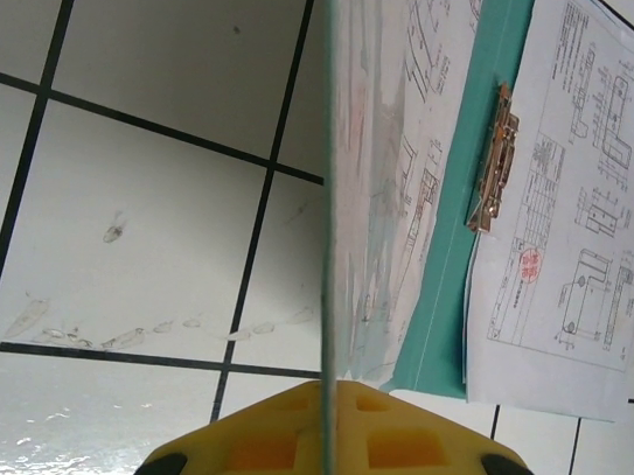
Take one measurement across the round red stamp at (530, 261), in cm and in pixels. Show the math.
Real size ~ 2.4 cm
Edges: (530, 249), (530, 283)
Size in pixels = 283 - 249 = 34 px
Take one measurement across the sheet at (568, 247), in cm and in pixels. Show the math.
Real size ~ 30.3 cm
Edges: (533, 407), (618, 25)
Size in pixels = sqrt((618 - 533)**2 + (407 - 25)**2) = 391 px
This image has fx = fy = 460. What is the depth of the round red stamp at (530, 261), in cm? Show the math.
Distance = focal length * real size / size in pixels = 460 * 2.4 / 34 = 32.5 cm
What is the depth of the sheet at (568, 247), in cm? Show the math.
Distance = focal length * real size / size in pixels = 460 * 30.3 / 391 = 35.6 cm
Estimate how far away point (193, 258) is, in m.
0.21
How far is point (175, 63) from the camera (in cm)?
20.2
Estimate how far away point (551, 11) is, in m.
0.32
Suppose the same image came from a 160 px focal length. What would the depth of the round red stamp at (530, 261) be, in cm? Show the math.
Distance = focal length * real size / size in pixels = 160 * 2.4 / 34 = 11.3 cm
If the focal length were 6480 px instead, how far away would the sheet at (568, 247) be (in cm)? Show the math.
Distance = focal length * real size / size in pixels = 6480 * 30.3 / 391 = 502.2 cm
